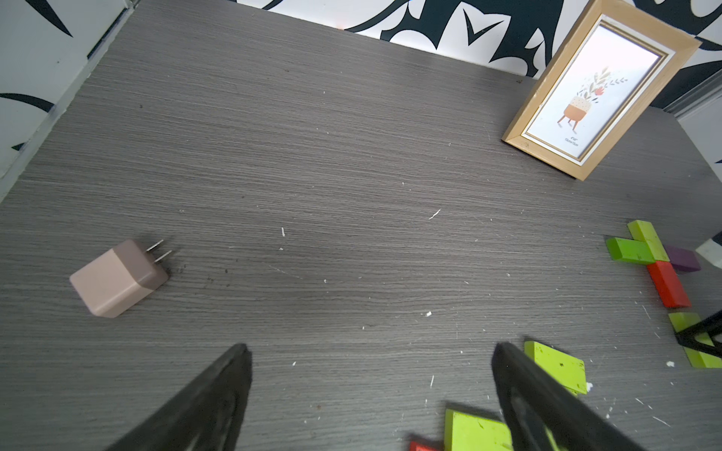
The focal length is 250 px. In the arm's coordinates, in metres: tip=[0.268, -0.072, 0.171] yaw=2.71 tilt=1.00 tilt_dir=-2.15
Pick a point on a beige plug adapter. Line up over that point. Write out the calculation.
Beige plug adapter: at (124, 274)
Where the gripper would land: (328, 365)
Offset right in the picture ≈ -0.169 m
Offset up in the picture ≈ 0.058 m
Picture right, in the arm's axes = (cos(yaw), sin(yaw)) = (cos(2.71), sin(2.71)) = (-0.908, 0.418)
Picture up, in the arm's axes = (-sin(yaw), cos(yaw)) = (-0.418, -0.908)
Move = offset right * picture right + offset up * picture up = -0.169 * (-0.908, 0.418) + 0.058 * (-0.418, -0.908) = (0.129, -0.123) m
New position = tip + move = (0.268, -0.072) + (0.129, -0.123) = (0.397, -0.195) m
Length of the move = sqrt(0.129^2 + (-0.123)^2) = 0.178 m
Lined up before moving (within 0.02 m)? 0.178 >= 0.02, so no
